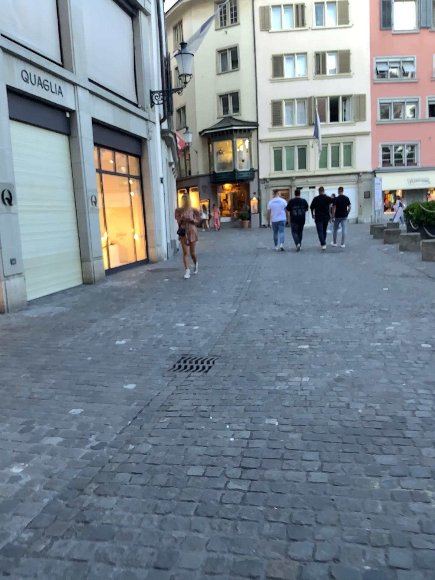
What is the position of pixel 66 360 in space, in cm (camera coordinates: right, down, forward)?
(-137, 69, 439)

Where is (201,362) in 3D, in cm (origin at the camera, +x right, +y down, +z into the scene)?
(-13, 69, 424)

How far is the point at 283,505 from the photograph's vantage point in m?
2.06

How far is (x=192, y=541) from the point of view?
1.88 meters

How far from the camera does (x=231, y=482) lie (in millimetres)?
2273

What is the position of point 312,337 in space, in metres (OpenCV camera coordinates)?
(0.95, 0.53, 4.78)

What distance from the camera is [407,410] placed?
2945 mm

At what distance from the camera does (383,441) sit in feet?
8.41

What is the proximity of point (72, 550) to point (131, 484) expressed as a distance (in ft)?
1.56

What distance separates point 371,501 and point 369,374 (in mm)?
1676

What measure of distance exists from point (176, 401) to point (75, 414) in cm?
68

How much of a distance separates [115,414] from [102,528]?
1.19m

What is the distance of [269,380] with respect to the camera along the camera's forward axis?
3.66 metres

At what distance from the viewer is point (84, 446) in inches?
109

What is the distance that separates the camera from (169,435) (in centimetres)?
285

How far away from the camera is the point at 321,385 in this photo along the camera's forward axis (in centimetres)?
346

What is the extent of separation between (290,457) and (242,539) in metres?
0.66
